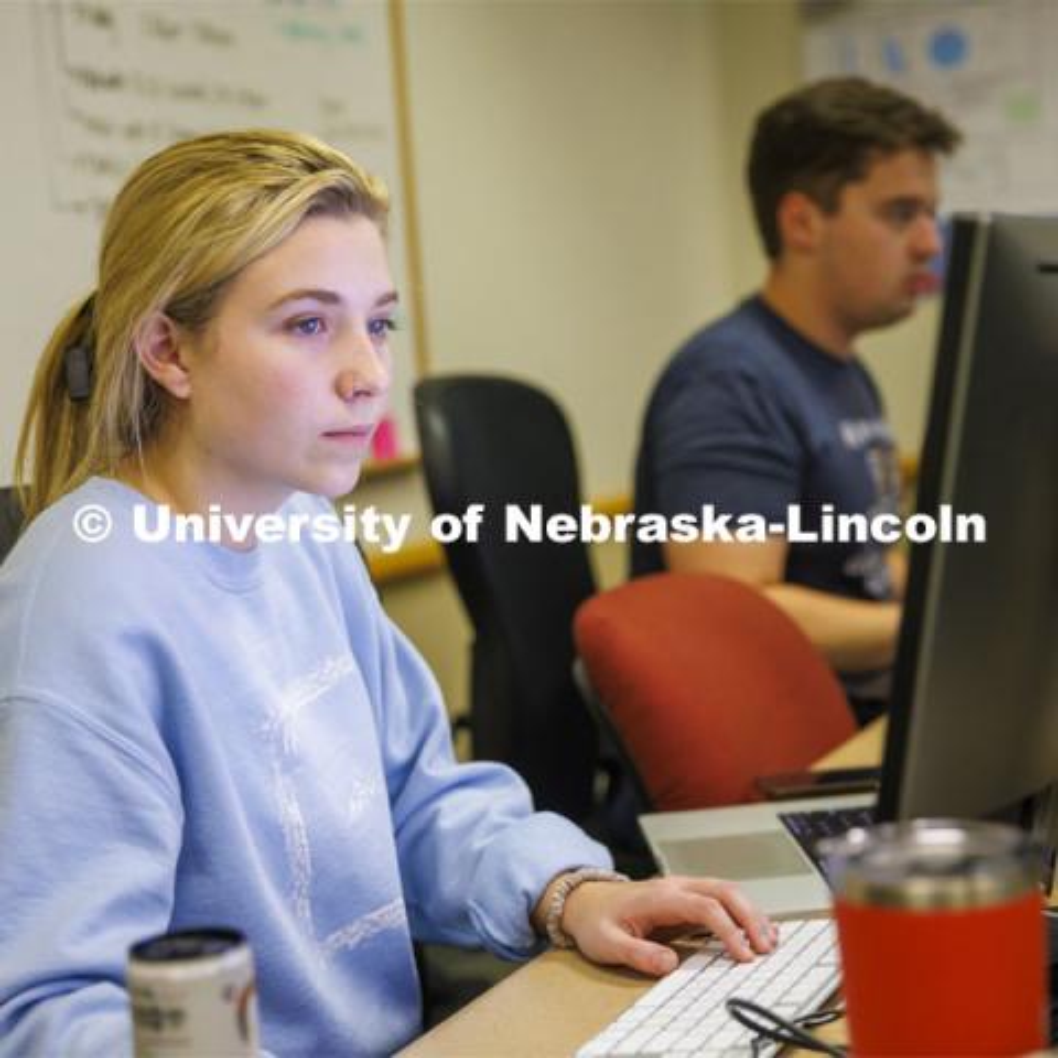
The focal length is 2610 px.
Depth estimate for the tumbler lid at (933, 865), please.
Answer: Around 1.2m
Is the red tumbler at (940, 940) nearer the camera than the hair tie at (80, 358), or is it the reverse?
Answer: The red tumbler
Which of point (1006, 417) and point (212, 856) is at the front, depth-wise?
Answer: Point (1006, 417)
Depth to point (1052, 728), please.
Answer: Around 1.4m
